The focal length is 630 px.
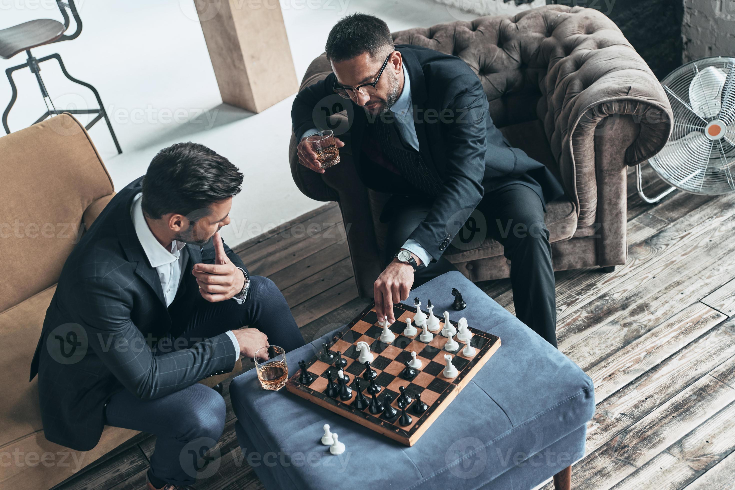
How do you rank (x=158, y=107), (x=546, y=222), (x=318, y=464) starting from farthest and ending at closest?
(x=158, y=107)
(x=546, y=222)
(x=318, y=464)

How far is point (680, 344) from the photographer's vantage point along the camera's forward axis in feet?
7.11

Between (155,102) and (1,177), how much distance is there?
315 centimetres

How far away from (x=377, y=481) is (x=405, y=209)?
1.11m

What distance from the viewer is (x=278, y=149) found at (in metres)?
4.07

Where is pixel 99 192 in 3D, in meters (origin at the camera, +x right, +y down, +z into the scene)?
(-0.95, -0.19, 2.24)

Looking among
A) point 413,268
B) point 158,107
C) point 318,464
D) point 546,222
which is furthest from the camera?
point 158,107

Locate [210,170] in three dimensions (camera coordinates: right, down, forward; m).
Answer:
(-0.38, -0.18, 1.53)

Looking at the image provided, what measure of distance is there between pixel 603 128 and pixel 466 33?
0.73 m

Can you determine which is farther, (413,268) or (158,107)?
(158,107)

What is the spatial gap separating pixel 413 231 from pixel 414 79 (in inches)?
20.6

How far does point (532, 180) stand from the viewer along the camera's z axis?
87.0 inches

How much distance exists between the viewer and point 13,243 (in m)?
2.08

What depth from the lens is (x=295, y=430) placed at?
5.04ft

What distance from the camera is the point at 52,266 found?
2170 millimetres

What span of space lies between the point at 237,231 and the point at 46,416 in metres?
1.69

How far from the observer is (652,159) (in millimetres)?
2785

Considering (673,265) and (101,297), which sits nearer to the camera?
(101,297)

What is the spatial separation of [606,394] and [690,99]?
4.52 feet

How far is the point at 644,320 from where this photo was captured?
90.1 inches

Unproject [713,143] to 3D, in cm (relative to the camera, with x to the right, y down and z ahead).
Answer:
(146, -43, 266)

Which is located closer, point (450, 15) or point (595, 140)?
point (595, 140)

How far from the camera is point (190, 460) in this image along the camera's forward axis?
5.75ft
